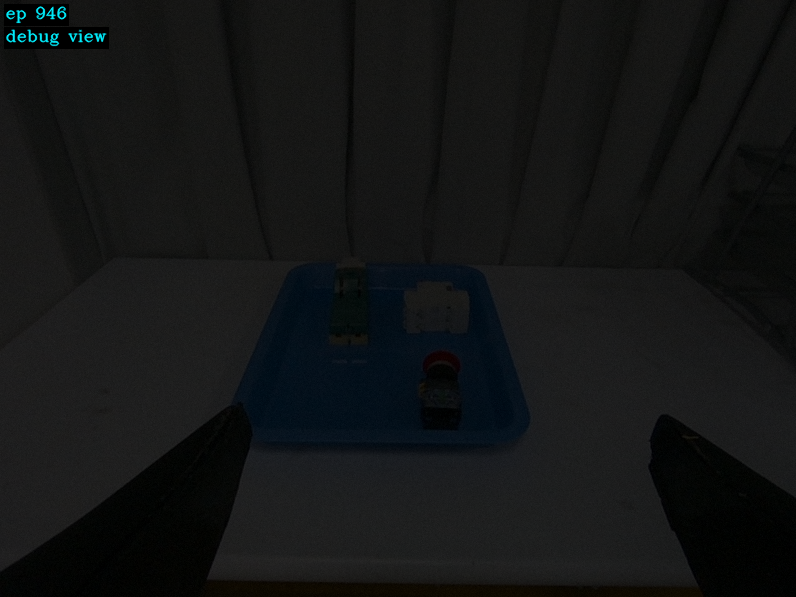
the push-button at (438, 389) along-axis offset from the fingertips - 10.9 in
